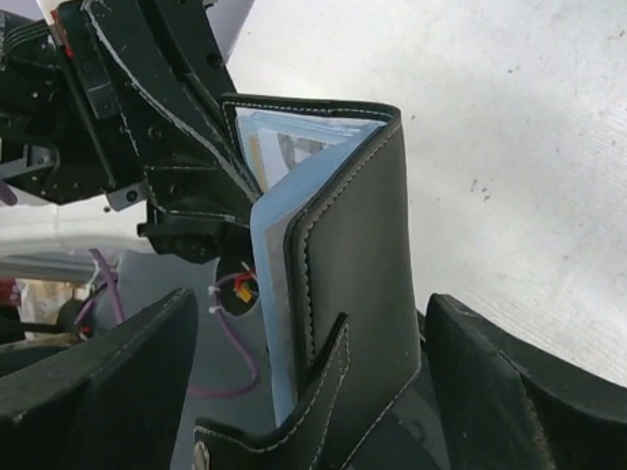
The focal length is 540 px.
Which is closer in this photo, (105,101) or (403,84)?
(105,101)

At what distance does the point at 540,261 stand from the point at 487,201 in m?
0.067

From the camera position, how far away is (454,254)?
17.89 inches

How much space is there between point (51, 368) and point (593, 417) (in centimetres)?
8.1

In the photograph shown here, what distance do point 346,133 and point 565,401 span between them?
0.105 metres

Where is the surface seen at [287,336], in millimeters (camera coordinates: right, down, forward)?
(-6, 22, 118)

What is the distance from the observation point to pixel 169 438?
0.428 ft

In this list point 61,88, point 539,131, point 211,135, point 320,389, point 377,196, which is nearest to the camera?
point 320,389

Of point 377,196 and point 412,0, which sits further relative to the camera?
point 412,0

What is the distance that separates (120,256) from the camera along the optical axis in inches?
34.13

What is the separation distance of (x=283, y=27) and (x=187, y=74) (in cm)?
47.3

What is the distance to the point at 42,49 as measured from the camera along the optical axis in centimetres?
28.0

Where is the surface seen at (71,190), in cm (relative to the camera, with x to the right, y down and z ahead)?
(-16.9, -3.1, 37.4)

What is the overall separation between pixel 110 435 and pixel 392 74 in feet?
1.618

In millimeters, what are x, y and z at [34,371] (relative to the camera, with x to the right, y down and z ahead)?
(-45, 22, 87)

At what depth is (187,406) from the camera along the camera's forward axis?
0.684m

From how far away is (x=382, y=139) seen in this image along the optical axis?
0.141 meters

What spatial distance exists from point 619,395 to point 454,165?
408 millimetres

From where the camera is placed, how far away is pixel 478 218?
444 millimetres

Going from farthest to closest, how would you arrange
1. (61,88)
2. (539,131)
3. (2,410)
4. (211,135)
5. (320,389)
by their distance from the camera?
(539,131) → (61,88) → (211,135) → (320,389) → (2,410)

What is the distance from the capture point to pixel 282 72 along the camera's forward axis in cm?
65.5

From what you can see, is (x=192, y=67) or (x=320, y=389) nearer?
(x=320, y=389)

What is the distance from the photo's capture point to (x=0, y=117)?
0.289 meters
